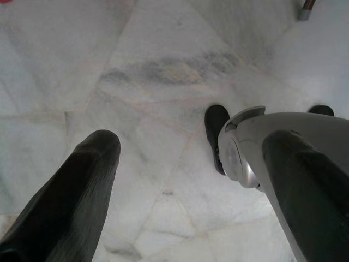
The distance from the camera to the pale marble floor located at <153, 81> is 0.596m.
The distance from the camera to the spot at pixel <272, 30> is 0.560m.
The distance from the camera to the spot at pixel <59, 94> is 0.620m.
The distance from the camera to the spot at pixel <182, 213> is 0.632m.
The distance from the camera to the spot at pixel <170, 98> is 0.596m.
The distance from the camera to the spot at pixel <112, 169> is 0.090m.
